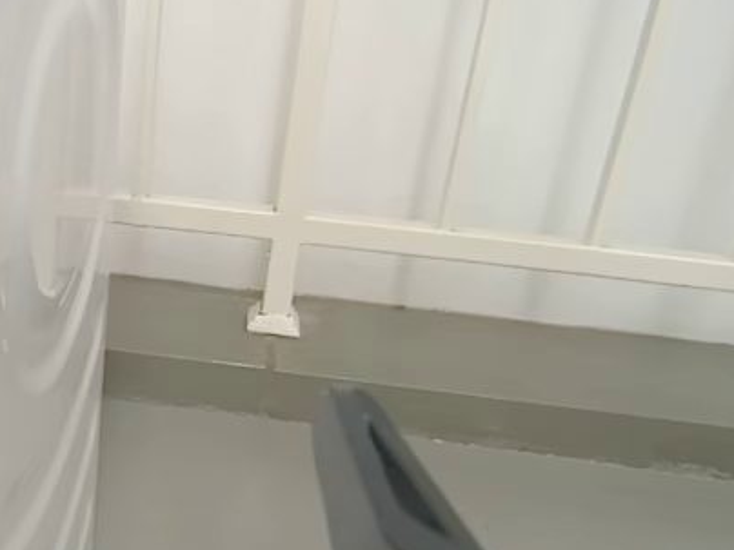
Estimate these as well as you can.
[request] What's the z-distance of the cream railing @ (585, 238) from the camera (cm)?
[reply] Around 127.3 cm.
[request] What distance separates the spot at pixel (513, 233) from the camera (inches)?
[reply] Around 49.0 in.
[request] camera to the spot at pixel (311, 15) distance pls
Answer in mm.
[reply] Around 1035 mm.
